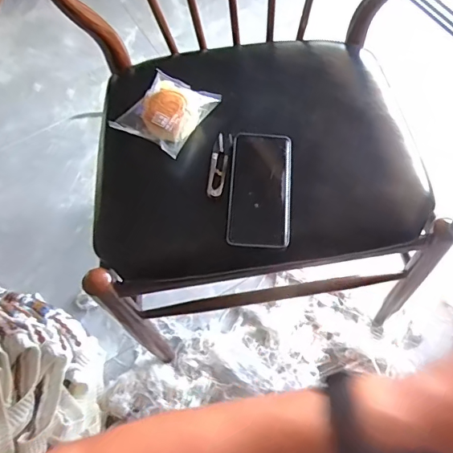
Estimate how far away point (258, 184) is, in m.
0.59
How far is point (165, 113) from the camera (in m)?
0.61
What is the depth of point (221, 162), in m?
0.61
